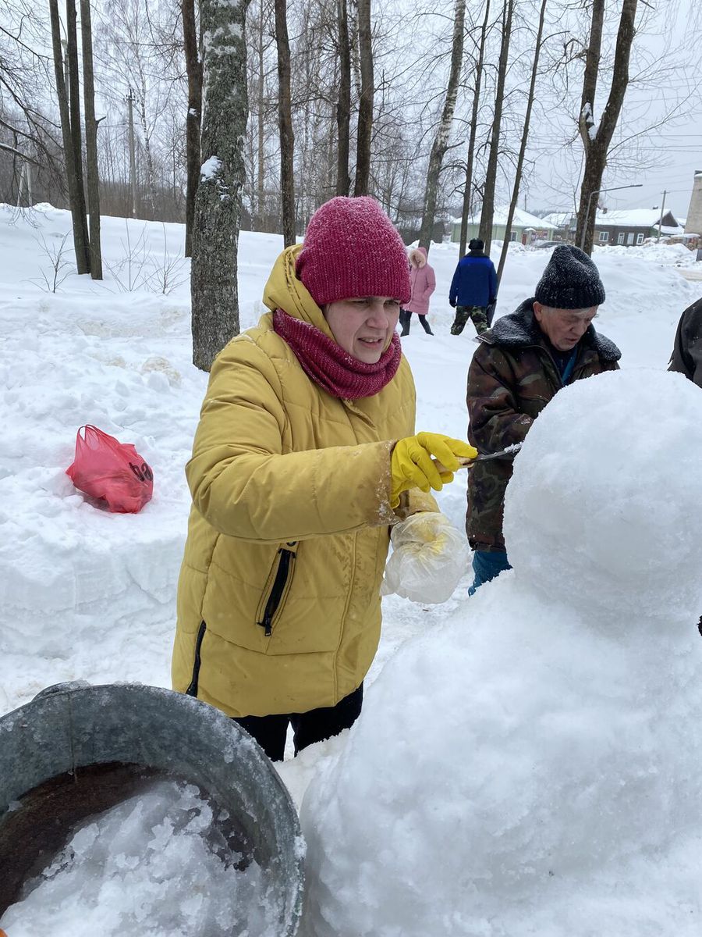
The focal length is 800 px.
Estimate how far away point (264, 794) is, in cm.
107.9
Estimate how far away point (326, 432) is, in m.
1.543
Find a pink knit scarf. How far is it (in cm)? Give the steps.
Location: (336, 360)
Opposite edges: (273, 328), (388, 383)
Apparent size = √((388 − 273)² + (383 − 328)²) = 127 px
Actual size ≈ 24.7 cm
Depth = focal length × actual size ÷ apparent size = 800 × 24.7 ÷ 127 = 155.6 cm
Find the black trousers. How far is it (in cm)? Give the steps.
Location: (303, 725)
Opposite edges: (253, 737), (359, 709)
Apparent size = √((359 − 253)² + (737 − 709)²) = 110 px
Actual size ≈ 24.3 cm
Depth = focal length × actual size ÷ apparent size = 800 × 24.3 ÷ 110 = 176.7 cm
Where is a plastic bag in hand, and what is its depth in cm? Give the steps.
Location: (425, 558)
Opposite edges: (409, 598), (443, 514)
Apparent size = √((443 − 409)² + (598 − 514)²) = 91 px
Actual size ≈ 16.8 cm
Depth = focal length × actual size ÷ apparent size = 800 × 16.8 ÷ 91 = 147.7 cm
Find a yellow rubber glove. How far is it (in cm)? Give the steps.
Location: (423, 463)
Opposite edges: (392, 479), (466, 442)
Apparent size = √((466 − 392)² + (479 − 442)²) = 83 px
Actual size ≈ 13.2 cm
Depth = focal length × actual size ÷ apparent size = 800 × 13.2 ÷ 83 = 127.2 cm
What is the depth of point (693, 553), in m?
1.028
